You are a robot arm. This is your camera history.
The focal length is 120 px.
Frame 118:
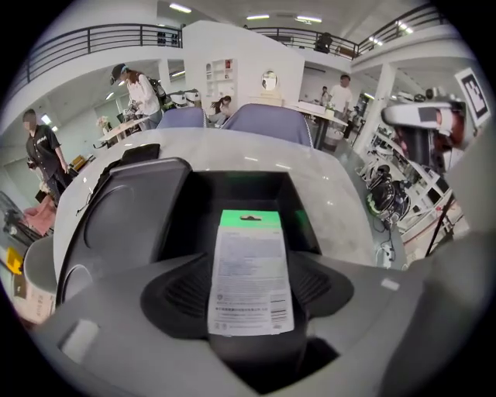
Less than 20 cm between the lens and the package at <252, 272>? yes
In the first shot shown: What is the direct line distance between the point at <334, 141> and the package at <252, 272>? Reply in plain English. Roughly 285.7 cm in a straight line.
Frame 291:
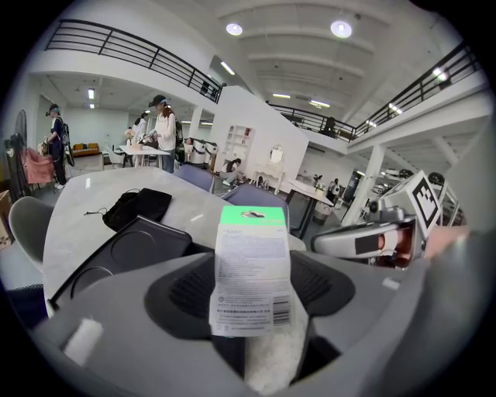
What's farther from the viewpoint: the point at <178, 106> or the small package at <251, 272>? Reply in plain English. The point at <178, 106> is the more distant one.
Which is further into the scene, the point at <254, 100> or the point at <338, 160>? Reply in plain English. The point at <338, 160> sits farther back.
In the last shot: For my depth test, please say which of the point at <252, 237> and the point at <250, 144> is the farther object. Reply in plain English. The point at <250, 144> is further.
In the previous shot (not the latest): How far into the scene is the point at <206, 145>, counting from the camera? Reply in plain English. Depth: 31.2 cm.
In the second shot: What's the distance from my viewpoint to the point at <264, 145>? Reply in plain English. Depth: 361.9 cm.
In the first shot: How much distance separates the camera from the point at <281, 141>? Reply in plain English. The point at <281, 141> sits about 34.7 cm away.
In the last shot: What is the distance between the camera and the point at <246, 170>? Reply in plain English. Its depth is about 387.5 cm.
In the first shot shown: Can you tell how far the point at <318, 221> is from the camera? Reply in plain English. About 16.2 cm from the camera.
